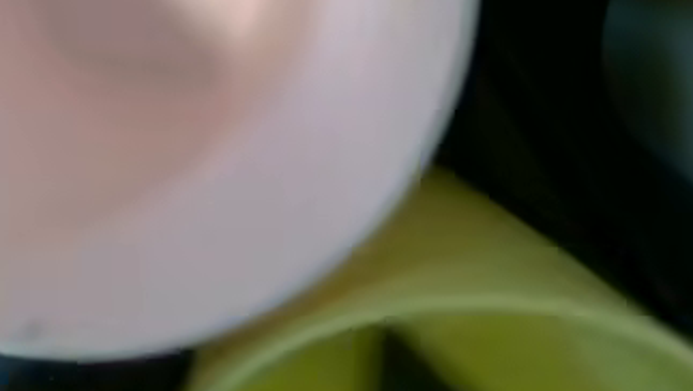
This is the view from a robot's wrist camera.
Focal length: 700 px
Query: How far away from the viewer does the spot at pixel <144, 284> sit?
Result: 2.9 inches, roughly.
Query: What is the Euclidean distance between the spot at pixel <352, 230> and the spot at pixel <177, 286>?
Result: ~0.8 inches
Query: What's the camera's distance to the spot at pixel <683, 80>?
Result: Roughly 5.3 inches from the viewpoint.
